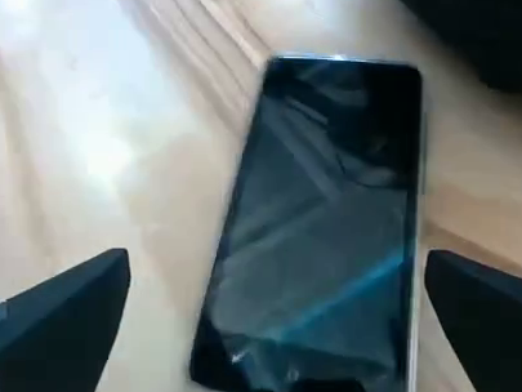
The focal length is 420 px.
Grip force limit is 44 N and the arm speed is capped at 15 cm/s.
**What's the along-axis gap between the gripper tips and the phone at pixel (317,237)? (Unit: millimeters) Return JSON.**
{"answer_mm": 48}

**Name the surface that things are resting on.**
Light wood with visible grain

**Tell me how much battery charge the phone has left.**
Can't tell from the photo

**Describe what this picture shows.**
A dark-screened phone lies on a light wooden surface between two dark gripper fingers, with part of a black object in the top right corner.

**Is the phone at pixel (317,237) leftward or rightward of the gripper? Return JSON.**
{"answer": "right"}

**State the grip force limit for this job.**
The grip force limit is 44 N.

